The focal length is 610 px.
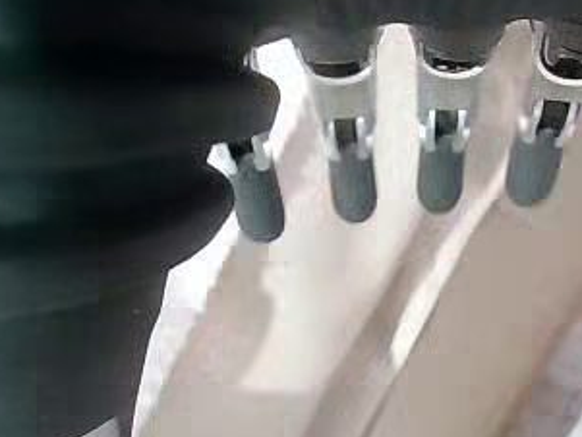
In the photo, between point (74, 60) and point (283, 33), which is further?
point (283, 33)

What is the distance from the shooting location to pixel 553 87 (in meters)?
0.128

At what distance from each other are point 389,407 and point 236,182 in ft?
1.003

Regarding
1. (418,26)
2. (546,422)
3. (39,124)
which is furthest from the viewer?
(546,422)

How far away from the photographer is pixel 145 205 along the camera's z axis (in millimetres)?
61

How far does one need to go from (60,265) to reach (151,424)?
10.91 inches

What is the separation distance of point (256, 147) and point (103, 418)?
0.331ft

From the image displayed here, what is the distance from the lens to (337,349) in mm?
377

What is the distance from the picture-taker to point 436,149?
171 millimetres

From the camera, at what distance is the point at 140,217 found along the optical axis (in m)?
0.060

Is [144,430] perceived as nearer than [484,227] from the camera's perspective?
Yes

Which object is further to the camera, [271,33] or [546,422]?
[546,422]

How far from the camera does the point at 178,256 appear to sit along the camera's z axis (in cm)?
6.5

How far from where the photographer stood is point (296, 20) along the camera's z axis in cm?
7.2

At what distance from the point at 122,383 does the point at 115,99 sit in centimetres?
3.2

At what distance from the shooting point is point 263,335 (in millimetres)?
339

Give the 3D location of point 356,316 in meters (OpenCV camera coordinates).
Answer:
(0.041, 0.061, 0.380)

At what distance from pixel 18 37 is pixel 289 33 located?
0.033 m

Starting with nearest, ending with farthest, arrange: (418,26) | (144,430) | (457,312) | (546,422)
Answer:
(418,26)
(144,430)
(457,312)
(546,422)

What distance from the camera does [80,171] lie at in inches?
2.19

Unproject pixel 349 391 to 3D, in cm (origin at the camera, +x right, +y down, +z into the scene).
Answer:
(3.9, 11.7, 40.1)

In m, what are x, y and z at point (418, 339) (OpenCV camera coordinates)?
(0.091, 0.086, 0.423)

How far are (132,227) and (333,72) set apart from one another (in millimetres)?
92
